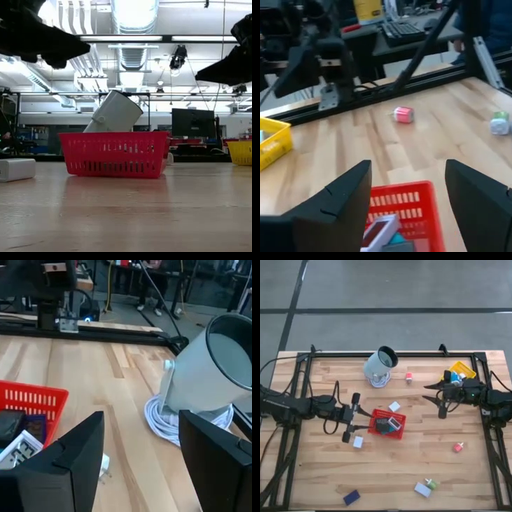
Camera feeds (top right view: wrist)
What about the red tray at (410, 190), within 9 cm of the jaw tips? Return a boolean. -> False
